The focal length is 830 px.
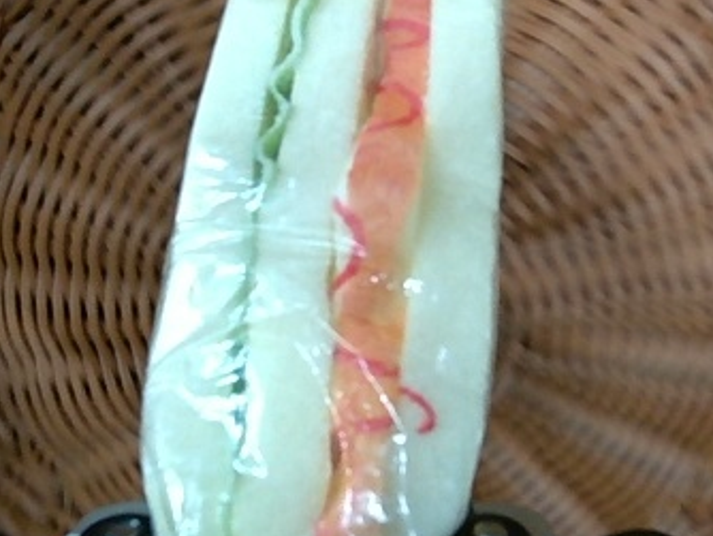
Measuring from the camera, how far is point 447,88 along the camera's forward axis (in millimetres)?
130

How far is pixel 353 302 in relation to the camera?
0.387 feet

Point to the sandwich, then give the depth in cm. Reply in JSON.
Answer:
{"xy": [338, 319], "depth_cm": 11.7}

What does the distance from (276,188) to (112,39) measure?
97 mm

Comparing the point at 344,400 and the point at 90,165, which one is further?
the point at 90,165

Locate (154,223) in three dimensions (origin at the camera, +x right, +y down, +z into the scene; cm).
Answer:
(-5.2, -1.2, 21.5)

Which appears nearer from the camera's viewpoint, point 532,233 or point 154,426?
point 154,426

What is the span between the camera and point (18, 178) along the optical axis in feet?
0.702

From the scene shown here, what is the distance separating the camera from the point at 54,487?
0.796 feet

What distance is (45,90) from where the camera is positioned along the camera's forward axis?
0.673ft

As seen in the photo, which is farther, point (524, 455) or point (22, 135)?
point (524, 455)

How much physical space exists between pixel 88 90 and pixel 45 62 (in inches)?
0.51

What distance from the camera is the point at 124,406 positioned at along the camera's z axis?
0.232 meters

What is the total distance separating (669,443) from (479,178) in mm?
134

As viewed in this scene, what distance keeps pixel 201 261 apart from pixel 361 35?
4.5cm

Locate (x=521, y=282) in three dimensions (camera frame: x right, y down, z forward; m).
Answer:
(0.043, 0.004, 0.214)

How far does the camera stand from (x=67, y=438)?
0.237 meters

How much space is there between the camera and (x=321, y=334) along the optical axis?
0.117 m
